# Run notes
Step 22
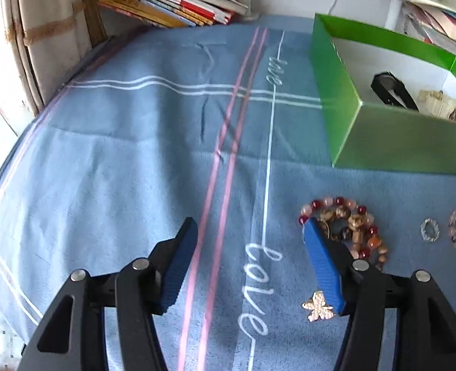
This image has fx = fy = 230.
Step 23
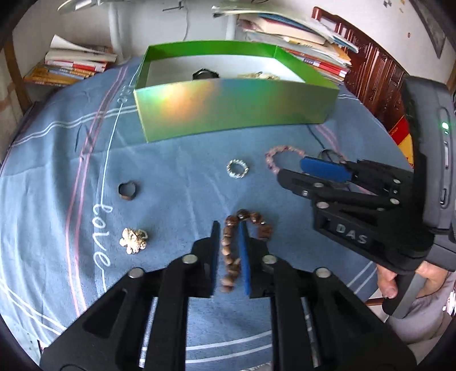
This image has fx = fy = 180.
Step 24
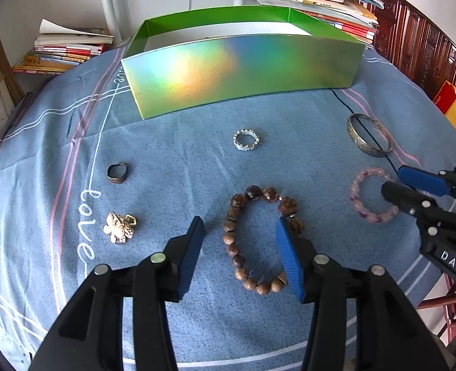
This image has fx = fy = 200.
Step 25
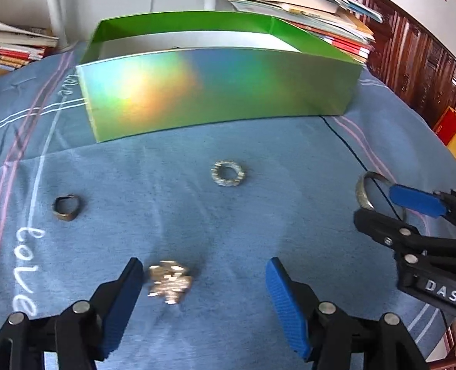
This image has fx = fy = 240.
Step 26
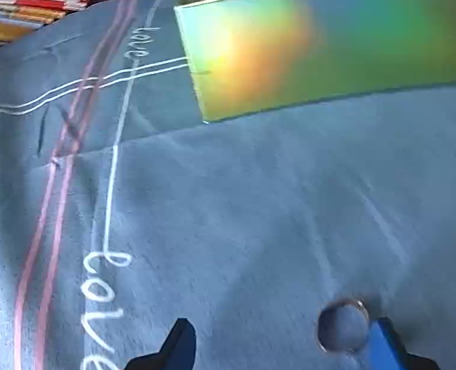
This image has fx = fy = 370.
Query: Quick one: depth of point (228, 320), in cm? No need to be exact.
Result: about 13 cm
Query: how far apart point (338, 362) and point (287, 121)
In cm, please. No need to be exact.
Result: about 13 cm
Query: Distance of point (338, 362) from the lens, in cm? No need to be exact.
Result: about 11 cm
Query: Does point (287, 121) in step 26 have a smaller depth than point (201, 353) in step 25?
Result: no
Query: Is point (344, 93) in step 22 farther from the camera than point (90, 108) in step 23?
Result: no
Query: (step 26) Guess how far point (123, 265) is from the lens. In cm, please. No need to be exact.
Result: about 16 cm
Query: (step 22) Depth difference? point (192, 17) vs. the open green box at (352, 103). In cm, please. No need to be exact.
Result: about 21 cm
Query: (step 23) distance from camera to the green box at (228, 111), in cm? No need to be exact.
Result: about 19 cm
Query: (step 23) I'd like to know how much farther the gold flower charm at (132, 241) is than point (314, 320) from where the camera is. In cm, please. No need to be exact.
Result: about 7 cm
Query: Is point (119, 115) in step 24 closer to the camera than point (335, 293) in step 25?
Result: no
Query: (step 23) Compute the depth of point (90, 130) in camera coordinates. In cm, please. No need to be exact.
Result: about 20 cm
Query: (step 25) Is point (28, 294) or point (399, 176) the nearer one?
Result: point (28, 294)
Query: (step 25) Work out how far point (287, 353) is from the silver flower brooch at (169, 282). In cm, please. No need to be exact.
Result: about 7 cm
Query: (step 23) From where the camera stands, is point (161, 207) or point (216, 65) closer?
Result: point (161, 207)
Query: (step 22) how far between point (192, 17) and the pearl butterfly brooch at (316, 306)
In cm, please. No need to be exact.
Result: about 47 cm
